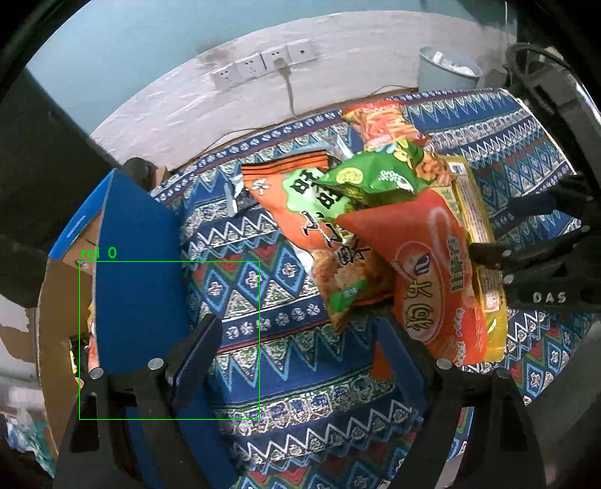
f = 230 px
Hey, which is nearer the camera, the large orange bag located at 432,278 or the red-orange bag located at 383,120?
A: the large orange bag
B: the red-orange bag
A

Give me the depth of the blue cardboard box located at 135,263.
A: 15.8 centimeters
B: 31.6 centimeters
A

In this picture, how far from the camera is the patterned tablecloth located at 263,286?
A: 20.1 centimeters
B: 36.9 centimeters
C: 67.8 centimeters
A

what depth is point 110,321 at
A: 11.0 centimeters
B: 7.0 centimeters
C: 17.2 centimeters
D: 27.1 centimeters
A

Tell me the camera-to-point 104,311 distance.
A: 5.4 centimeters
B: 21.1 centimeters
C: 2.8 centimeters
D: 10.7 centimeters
D

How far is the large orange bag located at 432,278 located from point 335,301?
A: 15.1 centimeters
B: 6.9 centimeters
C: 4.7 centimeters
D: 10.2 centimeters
B

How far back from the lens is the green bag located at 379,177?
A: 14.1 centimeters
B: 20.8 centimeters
A

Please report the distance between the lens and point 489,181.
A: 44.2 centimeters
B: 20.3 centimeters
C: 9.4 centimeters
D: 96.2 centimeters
B

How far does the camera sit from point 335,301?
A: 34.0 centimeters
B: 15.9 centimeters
B

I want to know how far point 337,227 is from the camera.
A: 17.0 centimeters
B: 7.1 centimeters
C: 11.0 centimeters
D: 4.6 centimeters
A

